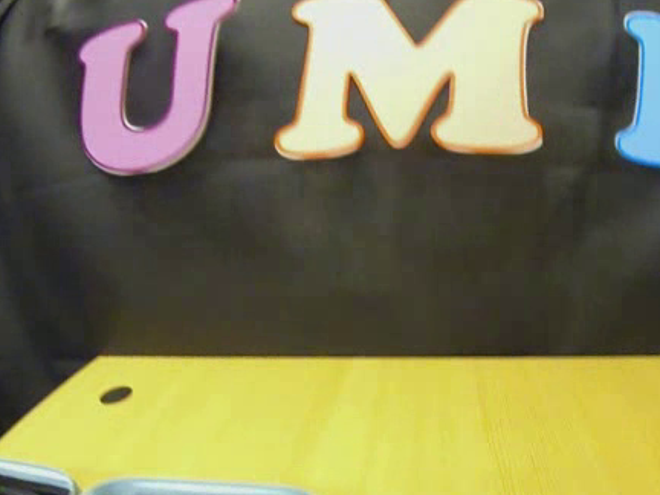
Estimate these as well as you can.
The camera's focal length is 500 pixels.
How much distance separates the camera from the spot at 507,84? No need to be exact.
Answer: The depth is 61 centimetres.
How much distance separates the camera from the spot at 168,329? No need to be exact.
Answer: The depth is 80 centimetres.
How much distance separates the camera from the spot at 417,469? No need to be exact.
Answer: The depth is 43 centimetres.
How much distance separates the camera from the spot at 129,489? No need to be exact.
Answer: The depth is 35 centimetres.
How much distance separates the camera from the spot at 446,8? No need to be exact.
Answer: The depth is 61 centimetres.
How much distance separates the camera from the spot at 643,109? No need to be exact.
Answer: The depth is 58 centimetres.
